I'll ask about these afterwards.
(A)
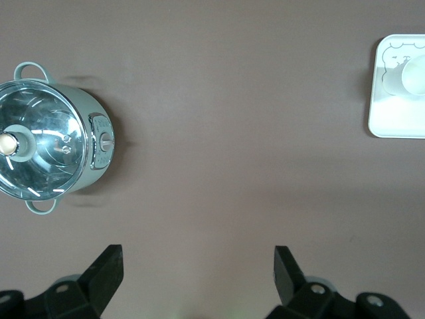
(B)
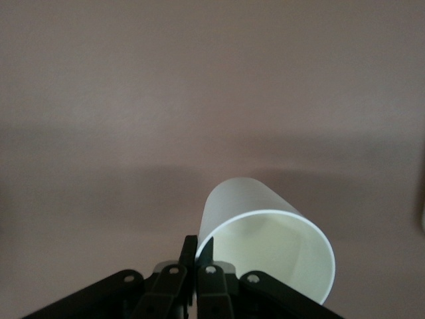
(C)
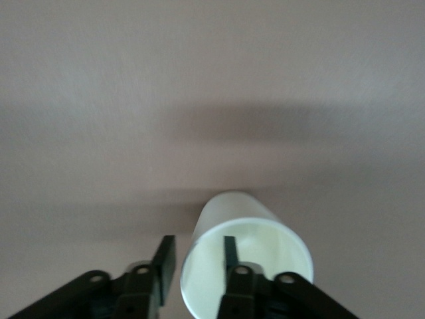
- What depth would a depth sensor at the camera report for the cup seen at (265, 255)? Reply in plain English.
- Maybe 20.5cm.
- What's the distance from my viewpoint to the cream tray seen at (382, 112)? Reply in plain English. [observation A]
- The depth is 57.7cm.
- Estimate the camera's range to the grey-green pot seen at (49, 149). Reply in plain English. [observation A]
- 56.3cm, roughly.
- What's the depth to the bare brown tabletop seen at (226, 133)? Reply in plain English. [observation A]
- The bare brown tabletop seen at (226, 133) sits about 61.3cm away.
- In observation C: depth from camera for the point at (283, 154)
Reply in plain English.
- Estimated at 22.1cm.
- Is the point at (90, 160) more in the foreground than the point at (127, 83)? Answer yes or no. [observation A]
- yes
